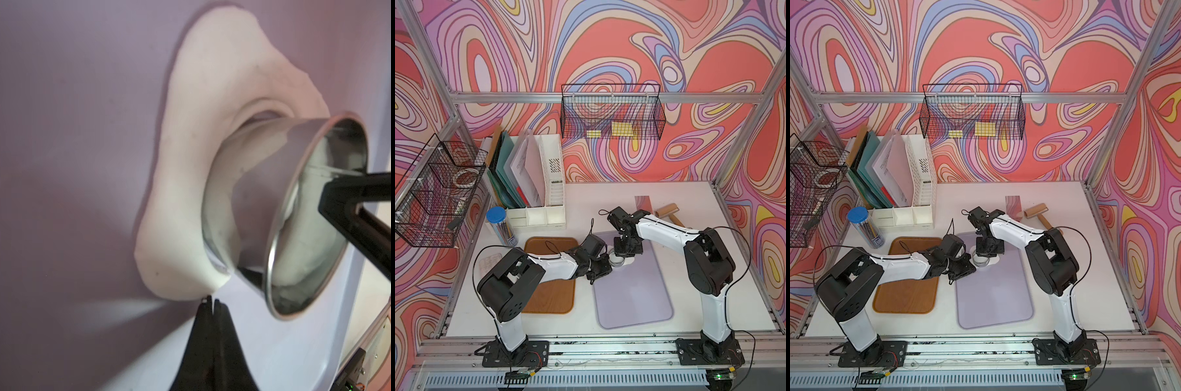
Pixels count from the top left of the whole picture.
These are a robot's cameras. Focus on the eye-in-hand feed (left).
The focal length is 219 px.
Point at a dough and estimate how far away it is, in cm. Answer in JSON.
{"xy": [180, 189], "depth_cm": 7.8}
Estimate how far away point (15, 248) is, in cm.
5.4
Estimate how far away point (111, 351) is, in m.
0.08
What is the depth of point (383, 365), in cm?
54.9
